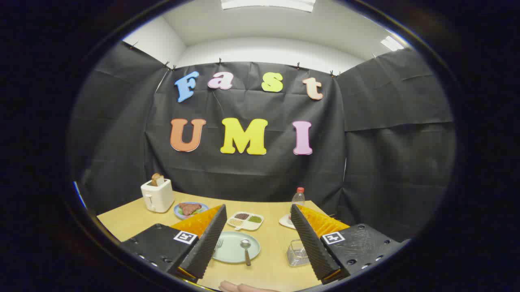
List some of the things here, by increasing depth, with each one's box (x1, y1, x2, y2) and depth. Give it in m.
- white plate: [227, 211, 264, 231], 0.504 m
- cooked steak: [179, 203, 202, 215], 0.519 m
- clear plastic bottle: [289, 187, 305, 220], 0.526 m
- white plate: [279, 214, 295, 230], 0.557 m
- colorful foam letter: [174, 71, 199, 103], 0.880 m
- colorful foam letter: [170, 119, 206, 152], 0.893 m
- colorful foam letter: [208, 72, 234, 90], 0.958 m
- colorful foam letter: [221, 118, 268, 155], 1.008 m
- colorful foam letter: [292, 121, 312, 155], 1.024 m
- colorful foam letter: [261, 72, 283, 92], 1.027 m
- colorful foam letter: [303, 77, 323, 100], 1.048 m

